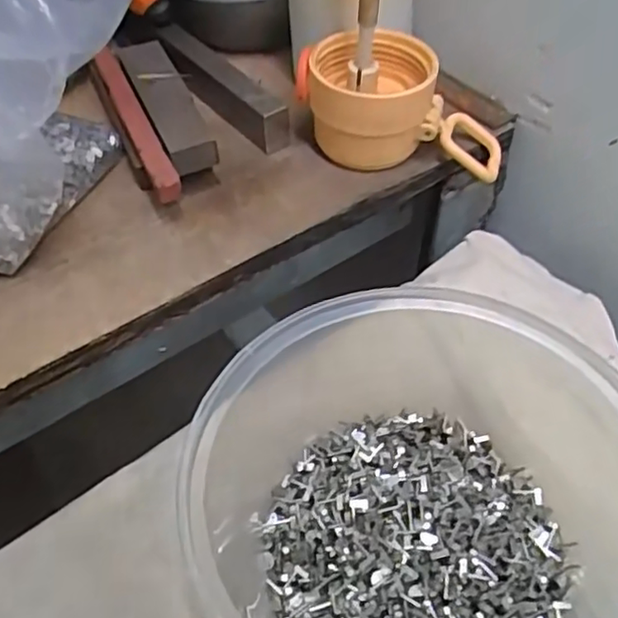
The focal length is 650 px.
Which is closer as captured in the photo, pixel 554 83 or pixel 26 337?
pixel 26 337

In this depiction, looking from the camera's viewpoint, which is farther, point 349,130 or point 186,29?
point 186,29

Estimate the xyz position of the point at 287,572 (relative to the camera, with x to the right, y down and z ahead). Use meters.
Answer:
(-0.008, 0.094, 0.232)

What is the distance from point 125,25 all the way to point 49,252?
180 millimetres

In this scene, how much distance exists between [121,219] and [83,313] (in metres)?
0.065

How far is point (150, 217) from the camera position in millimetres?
330

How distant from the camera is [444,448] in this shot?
247 millimetres

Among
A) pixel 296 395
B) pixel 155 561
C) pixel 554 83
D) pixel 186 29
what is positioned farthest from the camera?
pixel 186 29

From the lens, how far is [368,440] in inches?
9.94

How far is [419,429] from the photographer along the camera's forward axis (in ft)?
0.839

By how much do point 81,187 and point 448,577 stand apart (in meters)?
0.253

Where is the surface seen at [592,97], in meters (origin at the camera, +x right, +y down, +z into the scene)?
(0.160, -0.119, 0.367)

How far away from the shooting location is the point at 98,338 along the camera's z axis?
11.03 inches

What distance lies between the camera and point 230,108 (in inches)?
14.35

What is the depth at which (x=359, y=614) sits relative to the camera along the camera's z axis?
21.8 centimetres

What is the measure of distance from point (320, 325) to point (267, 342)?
0.021 metres

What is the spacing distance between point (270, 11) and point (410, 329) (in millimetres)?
214

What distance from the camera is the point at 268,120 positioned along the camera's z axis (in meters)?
0.350

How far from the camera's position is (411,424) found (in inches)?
10.16

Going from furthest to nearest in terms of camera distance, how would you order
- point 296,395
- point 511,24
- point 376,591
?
point 511,24
point 296,395
point 376,591

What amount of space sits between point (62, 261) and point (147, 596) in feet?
0.522

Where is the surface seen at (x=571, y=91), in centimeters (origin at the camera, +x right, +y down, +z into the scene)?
(14.5, -12.0, 36.0)
